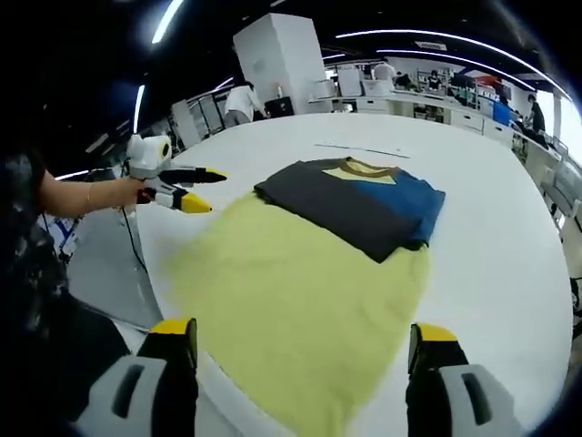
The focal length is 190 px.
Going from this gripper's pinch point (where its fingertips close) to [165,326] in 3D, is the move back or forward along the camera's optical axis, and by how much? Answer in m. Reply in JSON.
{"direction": "back", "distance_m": 0.051}

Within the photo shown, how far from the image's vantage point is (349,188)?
315 mm

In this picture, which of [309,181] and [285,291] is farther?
[309,181]

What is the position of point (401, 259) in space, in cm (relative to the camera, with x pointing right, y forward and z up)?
(11.7, 19.7, -3.2)

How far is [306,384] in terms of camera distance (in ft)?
0.43

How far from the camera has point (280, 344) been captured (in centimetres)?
16.4

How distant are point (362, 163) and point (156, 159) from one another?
409 mm

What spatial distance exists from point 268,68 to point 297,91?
0.67 metres

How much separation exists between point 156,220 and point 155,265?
0.23m

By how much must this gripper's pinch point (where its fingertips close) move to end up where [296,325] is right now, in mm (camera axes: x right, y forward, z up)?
(-15, 48, -38)

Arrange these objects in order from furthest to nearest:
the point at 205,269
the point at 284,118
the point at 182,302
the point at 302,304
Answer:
the point at 284,118 > the point at 205,269 > the point at 182,302 > the point at 302,304

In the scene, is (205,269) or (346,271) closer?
(346,271)

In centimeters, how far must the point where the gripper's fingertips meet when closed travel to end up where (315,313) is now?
6.0

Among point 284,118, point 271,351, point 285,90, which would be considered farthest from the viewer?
point 285,90

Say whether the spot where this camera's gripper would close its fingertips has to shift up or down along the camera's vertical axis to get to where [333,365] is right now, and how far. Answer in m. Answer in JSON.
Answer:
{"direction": "down", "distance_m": 0.063}

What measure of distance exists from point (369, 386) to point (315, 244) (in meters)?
0.18

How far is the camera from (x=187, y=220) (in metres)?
0.40

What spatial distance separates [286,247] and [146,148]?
27.9 cm

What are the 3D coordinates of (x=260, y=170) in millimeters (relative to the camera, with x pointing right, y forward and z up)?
(-106, 500, 168)

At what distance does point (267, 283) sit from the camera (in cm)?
22.1

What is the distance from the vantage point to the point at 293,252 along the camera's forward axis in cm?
24.7

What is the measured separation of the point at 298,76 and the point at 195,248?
311.2cm

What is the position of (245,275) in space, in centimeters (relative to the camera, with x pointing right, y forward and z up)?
(-7.0, 23.8, -5.7)

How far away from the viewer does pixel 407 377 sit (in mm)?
109

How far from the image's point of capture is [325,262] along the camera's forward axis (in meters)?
0.22

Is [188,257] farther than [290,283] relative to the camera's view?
Yes

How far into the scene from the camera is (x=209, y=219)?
36.7cm
